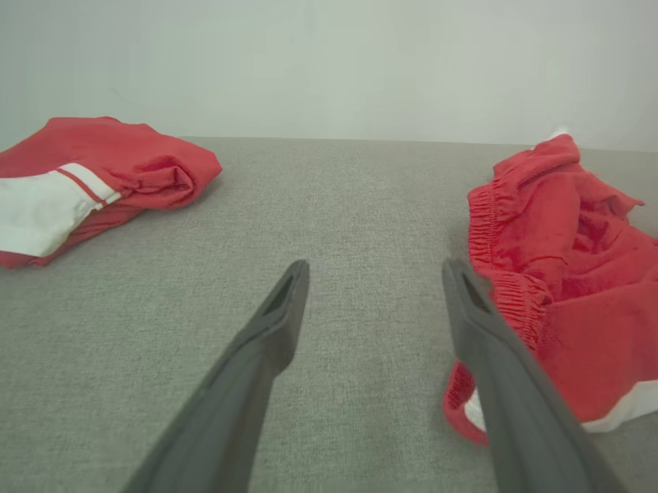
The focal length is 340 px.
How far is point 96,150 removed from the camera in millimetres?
289

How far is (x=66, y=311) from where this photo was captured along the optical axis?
0.220 m

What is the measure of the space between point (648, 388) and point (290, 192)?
296mm

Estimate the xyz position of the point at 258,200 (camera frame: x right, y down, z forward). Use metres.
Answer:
(-0.062, -0.041, 0.311)

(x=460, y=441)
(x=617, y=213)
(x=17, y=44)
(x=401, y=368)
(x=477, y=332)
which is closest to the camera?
(x=477, y=332)

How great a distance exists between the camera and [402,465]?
147 millimetres

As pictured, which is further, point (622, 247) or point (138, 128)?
point (138, 128)

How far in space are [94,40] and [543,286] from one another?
0.708 meters

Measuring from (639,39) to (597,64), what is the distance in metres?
0.088

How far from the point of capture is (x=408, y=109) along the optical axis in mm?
618

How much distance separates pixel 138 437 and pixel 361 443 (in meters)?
0.107

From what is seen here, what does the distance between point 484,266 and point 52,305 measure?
274mm

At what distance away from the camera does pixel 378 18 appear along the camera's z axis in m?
0.543

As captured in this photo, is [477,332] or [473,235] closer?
[477,332]

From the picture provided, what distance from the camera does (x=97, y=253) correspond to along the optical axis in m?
0.260

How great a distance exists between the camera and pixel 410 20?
544 millimetres

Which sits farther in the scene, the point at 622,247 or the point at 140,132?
the point at 140,132

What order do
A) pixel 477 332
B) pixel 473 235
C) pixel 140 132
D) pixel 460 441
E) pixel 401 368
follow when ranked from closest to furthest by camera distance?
pixel 477 332 → pixel 460 441 → pixel 401 368 → pixel 473 235 → pixel 140 132

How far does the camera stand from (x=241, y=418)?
65 millimetres

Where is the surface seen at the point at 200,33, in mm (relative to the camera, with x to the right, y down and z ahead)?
(-200, -337, 555)

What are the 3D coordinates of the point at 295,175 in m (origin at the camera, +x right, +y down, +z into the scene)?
(-0.033, -0.073, 0.351)

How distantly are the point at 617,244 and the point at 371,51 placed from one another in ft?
1.637

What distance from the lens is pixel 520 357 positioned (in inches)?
2.57
